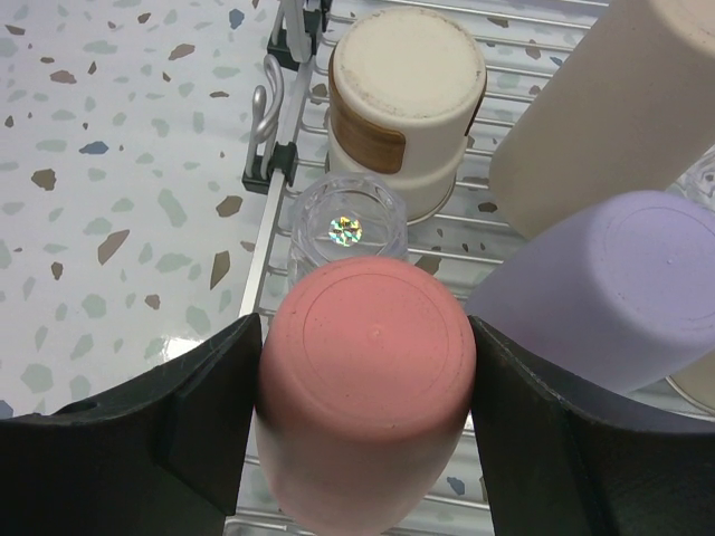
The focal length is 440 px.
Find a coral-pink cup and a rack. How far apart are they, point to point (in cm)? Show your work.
Coral-pink cup: pixel (369, 360), depth ≈ 11.1 cm
Rack: pixel (527, 38), depth ≈ 35.9 cm
Gap in the image plane ≈ 25.4 cm
Depth gap = 35.9 − 11.1 = 24.8 cm
Total distance = √(gap in the image plane² + depth gap²) = √(25.4² + 24.8²) = 35.5 cm
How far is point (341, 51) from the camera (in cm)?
18.2
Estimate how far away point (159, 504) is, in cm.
7.4
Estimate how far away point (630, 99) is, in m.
0.158
